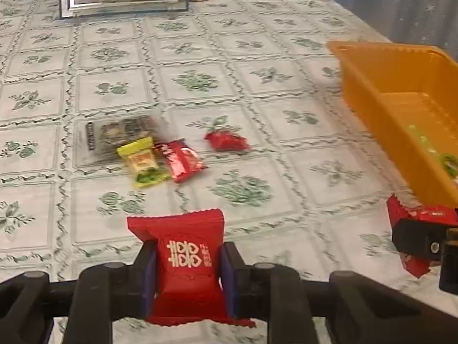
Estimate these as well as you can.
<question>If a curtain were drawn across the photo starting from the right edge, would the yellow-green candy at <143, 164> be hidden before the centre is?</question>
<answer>No</answer>
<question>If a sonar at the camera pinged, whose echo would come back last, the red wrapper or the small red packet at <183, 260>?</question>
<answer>The red wrapper</answer>
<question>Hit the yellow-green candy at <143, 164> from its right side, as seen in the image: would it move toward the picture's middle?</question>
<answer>No</answer>
